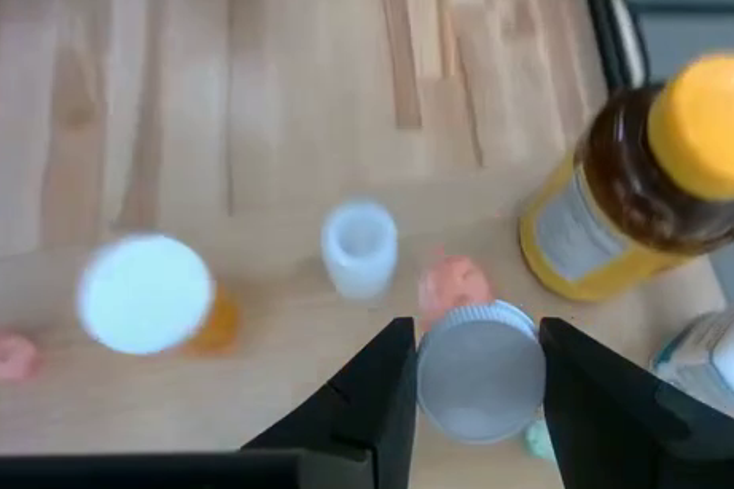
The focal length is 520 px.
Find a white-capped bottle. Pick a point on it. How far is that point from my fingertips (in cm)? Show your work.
Where the fingertips would meet: pixel (494, 350), depth ≈ 10.9 cm
White-capped bottle: pixel (478, 371), depth ≈ 10.2 cm
Ahead = object depth - fingertip depth = 10.2 - 10.9 = -0.7 cm
Right of the fingertips ≈ -0.4 cm
Down from the fingertips ≈ 0.3 cm
Distance = √(ahead² + right² + down²) = √((-0.7)² + (-0.4)² + 0.3²) = 0.9 cm
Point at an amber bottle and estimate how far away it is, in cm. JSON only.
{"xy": [659, 182], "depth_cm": 18.1}
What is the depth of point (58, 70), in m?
0.438
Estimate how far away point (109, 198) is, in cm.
41.4
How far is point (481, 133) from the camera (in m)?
0.476
